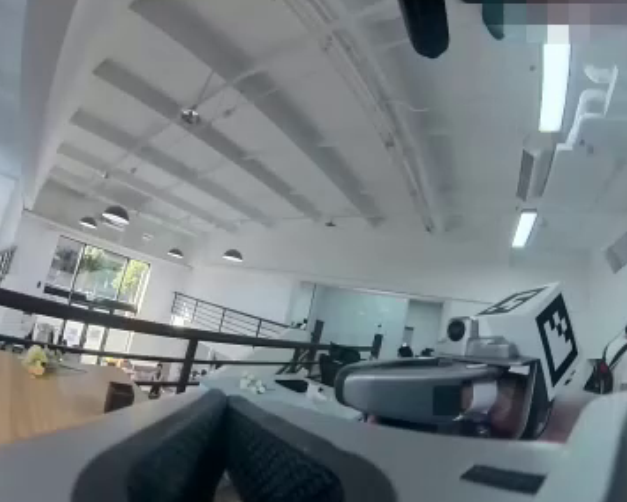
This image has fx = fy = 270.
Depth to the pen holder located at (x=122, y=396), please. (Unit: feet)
2.2ft.
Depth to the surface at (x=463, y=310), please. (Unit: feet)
16.7ft.
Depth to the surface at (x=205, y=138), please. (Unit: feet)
12.5ft.
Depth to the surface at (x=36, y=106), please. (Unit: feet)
3.2ft.
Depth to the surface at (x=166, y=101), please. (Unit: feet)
10.2ft.
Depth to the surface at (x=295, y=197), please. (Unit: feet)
18.7ft.
